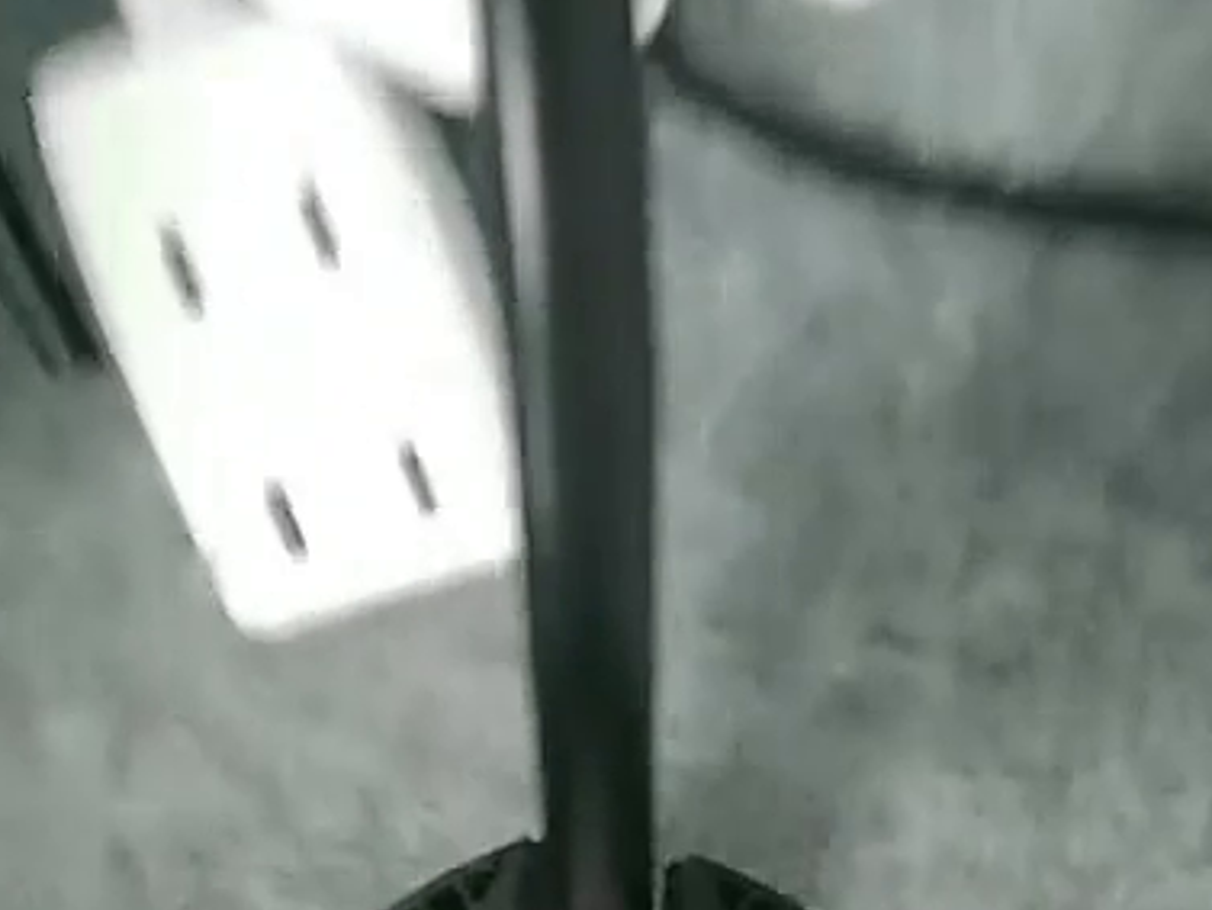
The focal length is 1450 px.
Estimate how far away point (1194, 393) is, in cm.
13.9
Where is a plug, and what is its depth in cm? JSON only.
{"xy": [265, 210], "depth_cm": 11.7}
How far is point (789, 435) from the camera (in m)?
0.14
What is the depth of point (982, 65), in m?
0.13
